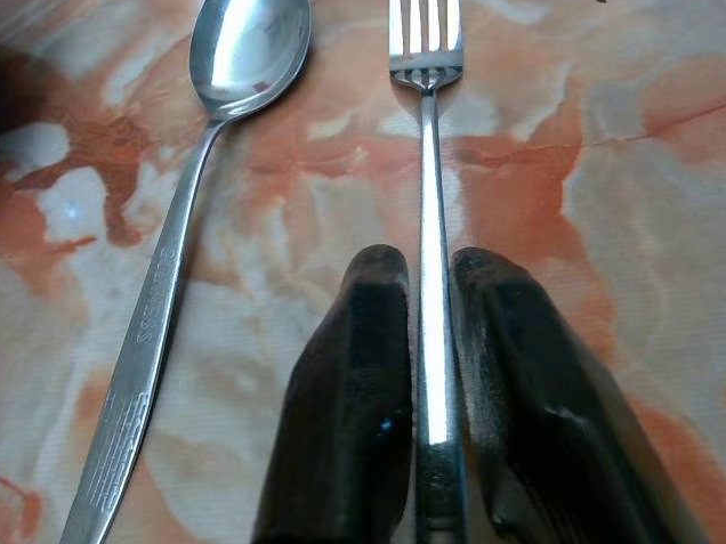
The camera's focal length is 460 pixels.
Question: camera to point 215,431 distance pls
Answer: Approx. 10.1cm.

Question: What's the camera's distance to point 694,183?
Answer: Approx. 11.0cm.

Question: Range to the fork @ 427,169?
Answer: Approx. 12.0cm.

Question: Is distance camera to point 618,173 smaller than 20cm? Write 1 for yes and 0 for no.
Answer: 1

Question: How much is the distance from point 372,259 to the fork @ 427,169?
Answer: Approx. 3.1cm.

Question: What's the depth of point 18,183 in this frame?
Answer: Approx. 14.5cm.

